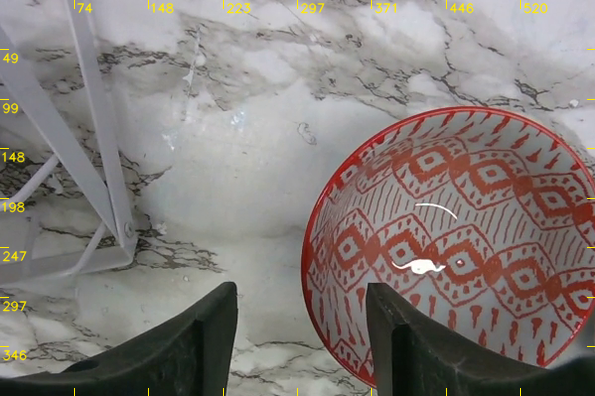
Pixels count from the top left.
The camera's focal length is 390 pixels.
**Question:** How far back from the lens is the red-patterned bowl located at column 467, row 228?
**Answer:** about 19.2 cm

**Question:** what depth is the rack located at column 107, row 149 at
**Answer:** about 18.3 cm

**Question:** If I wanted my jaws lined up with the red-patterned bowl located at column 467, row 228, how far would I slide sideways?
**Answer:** right 8.0 cm

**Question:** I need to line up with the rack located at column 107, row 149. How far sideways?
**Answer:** left 9.2 cm

